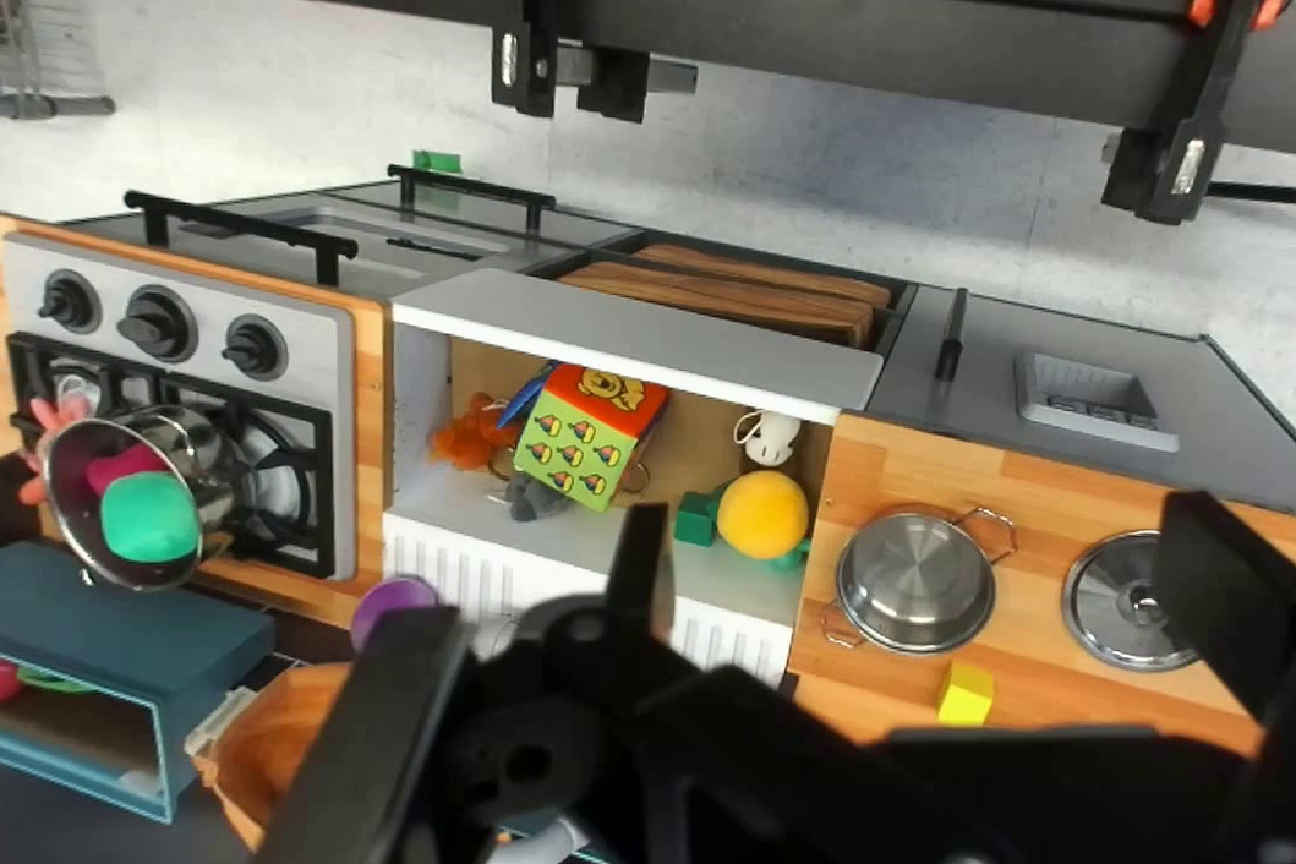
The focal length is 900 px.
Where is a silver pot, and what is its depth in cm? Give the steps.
Position in the image: (916, 581)
Edge pixels: (915, 514), (924, 654)
Span in the image = sqrt((924 - 915)^2 + (654 - 514)^2) = 140 px
True span: about 9.4 cm
Distance from the camera = focal length * true span / span in the image = 900 * 9.4 / 140 = 60.4 cm
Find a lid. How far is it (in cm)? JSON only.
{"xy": [1114, 601], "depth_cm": 56.9}
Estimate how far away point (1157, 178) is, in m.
0.35
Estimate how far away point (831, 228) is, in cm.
113.7
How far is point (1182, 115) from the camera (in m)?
0.34
